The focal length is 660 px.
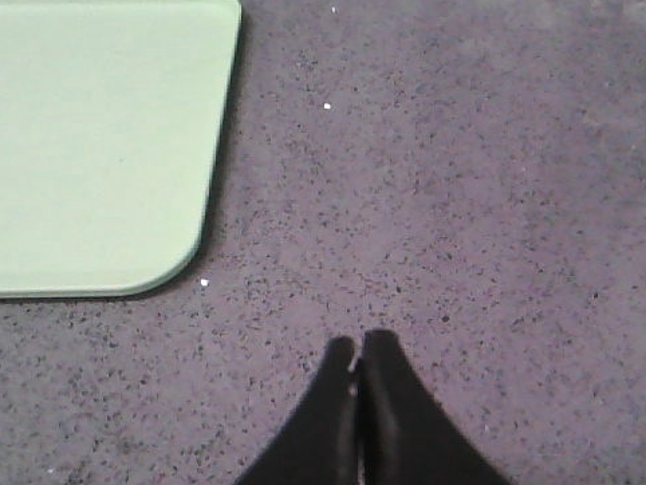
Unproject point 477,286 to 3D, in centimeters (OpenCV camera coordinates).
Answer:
(7.5, 2.1, 31.9)

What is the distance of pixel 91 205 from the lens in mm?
363

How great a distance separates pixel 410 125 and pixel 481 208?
0.075 metres

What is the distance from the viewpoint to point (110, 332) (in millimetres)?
316

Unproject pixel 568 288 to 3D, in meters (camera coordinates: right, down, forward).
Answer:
(0.118, 0.022, 0.315)

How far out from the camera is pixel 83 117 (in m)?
0.409

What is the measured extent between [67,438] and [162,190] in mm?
136

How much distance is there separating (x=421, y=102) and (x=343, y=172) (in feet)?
0.251

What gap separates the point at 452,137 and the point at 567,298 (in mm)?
121

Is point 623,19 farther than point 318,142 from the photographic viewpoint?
Yes

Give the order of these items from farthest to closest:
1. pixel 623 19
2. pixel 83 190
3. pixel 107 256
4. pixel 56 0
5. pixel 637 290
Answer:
pixel 56 0, pixel 623 19, pixel 83 190, pixel 107 256, pixel 637 290

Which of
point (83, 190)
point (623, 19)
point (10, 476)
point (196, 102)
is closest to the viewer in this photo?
point (10, 476)

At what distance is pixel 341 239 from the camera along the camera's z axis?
0.342 m

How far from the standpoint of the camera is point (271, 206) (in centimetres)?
35.8

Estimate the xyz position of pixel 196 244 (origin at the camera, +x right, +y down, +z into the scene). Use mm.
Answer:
(-62, 1, 330)

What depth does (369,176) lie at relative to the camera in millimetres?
368

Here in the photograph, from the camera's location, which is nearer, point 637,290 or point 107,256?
point 637,290

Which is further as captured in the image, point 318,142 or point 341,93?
point 341,93

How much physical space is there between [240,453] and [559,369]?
0.141 meters

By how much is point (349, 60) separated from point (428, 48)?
5.5cm

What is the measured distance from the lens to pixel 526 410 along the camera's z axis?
0.279m

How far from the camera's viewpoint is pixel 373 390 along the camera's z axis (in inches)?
3.64

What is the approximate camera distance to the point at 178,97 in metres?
0.416
